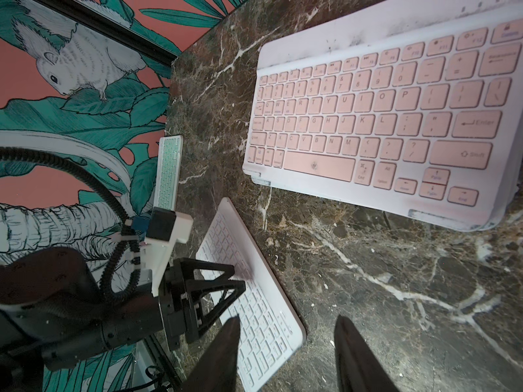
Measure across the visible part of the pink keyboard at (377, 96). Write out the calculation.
True size ≈ 22.5 cm
Edge pixels: (259, 79), (504, 115)
Size in pixels = √((504 − 259)² + (115 − 79)²) = 248 px
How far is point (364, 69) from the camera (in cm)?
17.6
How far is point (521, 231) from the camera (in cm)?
14.6
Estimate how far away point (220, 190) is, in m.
0.40
